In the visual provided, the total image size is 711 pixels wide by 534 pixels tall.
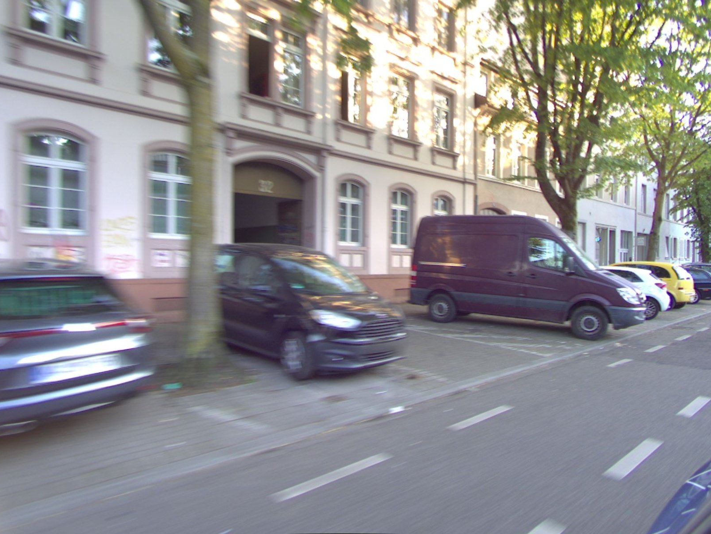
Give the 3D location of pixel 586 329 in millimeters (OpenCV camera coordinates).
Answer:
(4852, 1253, 9387)

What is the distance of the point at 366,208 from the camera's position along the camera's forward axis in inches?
539

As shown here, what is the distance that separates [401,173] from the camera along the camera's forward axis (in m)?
14.6

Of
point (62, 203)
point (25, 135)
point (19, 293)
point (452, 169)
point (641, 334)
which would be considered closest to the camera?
point (19, 293)

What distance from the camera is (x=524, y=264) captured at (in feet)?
32.6

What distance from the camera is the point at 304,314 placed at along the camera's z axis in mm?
5500

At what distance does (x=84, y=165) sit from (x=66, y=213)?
42.2 inches

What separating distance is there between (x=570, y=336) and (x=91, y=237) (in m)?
9.97

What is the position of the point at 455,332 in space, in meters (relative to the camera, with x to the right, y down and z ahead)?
(2.09, 1.31, 9.32)

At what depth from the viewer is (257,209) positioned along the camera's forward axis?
14957 mm

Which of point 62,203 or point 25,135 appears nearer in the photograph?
point 25,135

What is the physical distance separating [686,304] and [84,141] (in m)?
19.3

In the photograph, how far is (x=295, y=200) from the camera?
42.4 ft

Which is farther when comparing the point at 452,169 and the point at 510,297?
the point at 452,169

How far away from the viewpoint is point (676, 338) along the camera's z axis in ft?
30.4

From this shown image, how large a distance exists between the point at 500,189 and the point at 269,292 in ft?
49.3

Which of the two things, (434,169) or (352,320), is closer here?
(352,320)

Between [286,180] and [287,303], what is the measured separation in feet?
23.9

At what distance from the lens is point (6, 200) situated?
25.7 feet

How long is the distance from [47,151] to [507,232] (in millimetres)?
9955

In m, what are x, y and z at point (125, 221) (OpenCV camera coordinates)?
(-4.84, -0.92, 9.15)

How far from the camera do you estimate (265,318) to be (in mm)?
5994

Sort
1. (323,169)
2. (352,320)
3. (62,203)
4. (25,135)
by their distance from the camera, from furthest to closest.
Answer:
(323,169) > (62,203) > (25,135) > (352,320)
